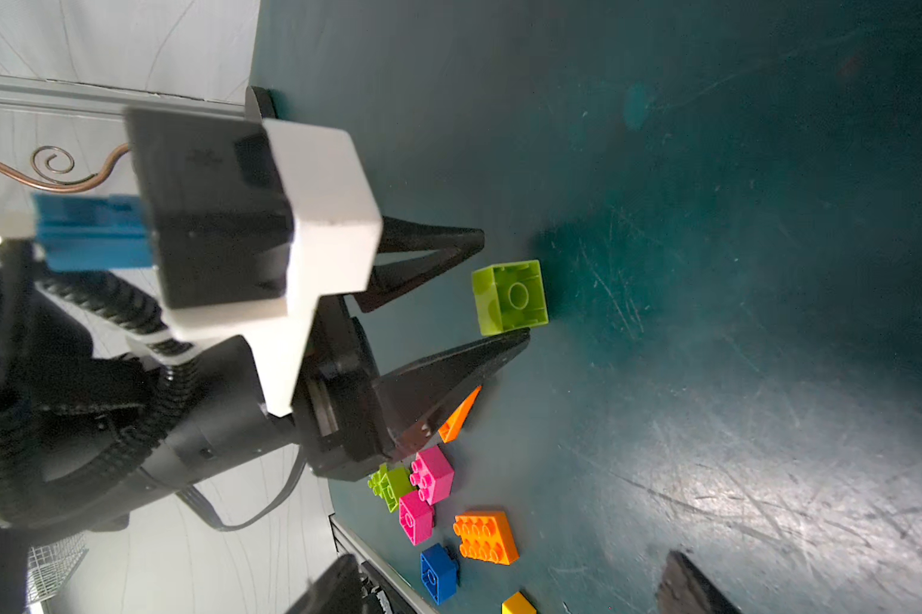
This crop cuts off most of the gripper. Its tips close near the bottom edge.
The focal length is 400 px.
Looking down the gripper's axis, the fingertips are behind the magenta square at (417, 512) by 21.1 cm.
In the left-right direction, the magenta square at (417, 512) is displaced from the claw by 8.2 cm left.
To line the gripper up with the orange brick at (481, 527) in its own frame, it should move 1.7 cm left and 15.3 cm down.
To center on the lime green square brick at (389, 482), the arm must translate left.
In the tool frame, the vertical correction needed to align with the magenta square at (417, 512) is 21.0 cm down.
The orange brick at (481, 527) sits 21.3 cm from the gripper's fingertips.
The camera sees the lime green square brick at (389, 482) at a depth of 40.9 cm.
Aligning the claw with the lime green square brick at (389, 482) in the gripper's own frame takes 11.7 cm left and 20.9 cm down.
